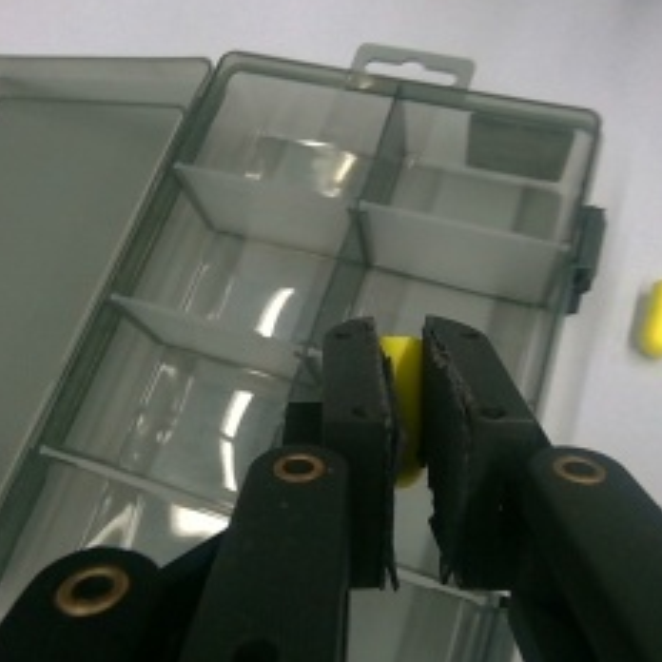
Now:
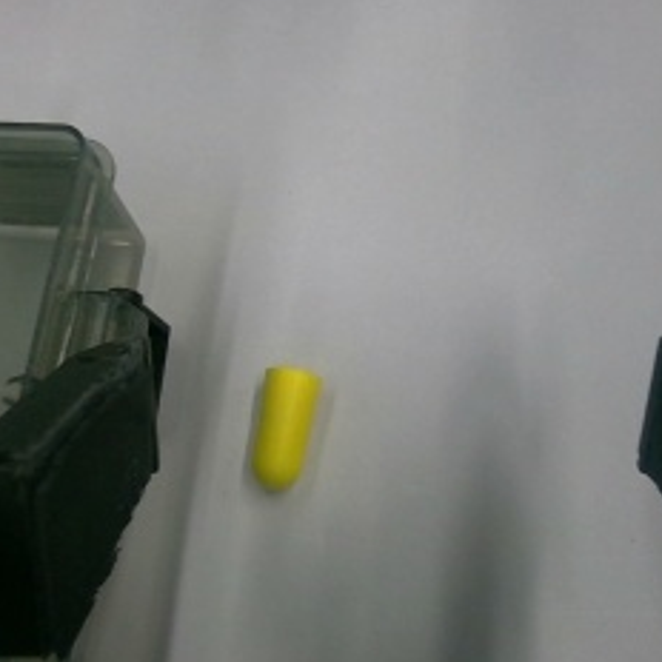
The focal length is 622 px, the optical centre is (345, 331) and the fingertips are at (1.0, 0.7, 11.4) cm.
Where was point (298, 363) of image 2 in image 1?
out of view
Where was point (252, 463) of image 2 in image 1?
[634, 341]
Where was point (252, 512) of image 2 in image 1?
[631, 370]
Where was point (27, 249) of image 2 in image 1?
[483, 185]
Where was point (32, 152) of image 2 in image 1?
[553, 123]
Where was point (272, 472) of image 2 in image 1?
[657, 343]
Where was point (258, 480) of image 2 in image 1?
[639, 351]
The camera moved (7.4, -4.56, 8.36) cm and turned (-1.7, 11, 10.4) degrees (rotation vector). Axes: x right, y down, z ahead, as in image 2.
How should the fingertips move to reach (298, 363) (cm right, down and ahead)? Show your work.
In image 1: out of view, so can't triangulate
Estimated depth ≈ 14.4 cm
Right of the camera = (x − centre x) × depth ÷ focal length = (298 − 345) × 14.4 ÷ 622 = -1.1 cm
Down from the camera = (y − centre y) × depth ÷ focal length = (363 − 331) × 14.4 ÷ 622 = 0.7 cm
Offset = (right, down, depth) − fingertips = (-1.1, 0.7, 14.4) − (1.0, 0.7, 11.4) = (-2.1, 0.0, 3.0) cm
Would the fingertips close on that exact spot? no
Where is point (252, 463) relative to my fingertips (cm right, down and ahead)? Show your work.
In image 1: (634, 341)
Lens distortion: small
With the camera's turn undone = (634, 341) rotated by (1.7, -11, -10.4) degrees = (496, 284)
Shift in x = 496 − 252 = 244 px
Pixels from centre = 496 − 345 = 151 px
Depth = (focal length × move right − pixels from centre × move ahead) ÷ shift = (622 × 7.4 − 151 × 8.36) ÷ 244 = (4602.8 − 1262.36) ÷ 244 = 3340.44 ÷ 244 = 13.7 cm
Right of the camera = (x − centre x) × depth ÷ focal length = (252 − 345) × 13.7 ÷ 622 = -2.0 cm
Down from the camera = (y − centre y) × depth ÷ focal length = (463 − 331) × 13.7 ÷ 622 = 2.9 cm
Offset = (right, down, depth) − fingertips = (-2.0, 2.9, 13.7) − (1.0, 0.7, 11.4) = (-3.0, 2.2, 2.3) cm
Would the fingertips close on that exact spot? no
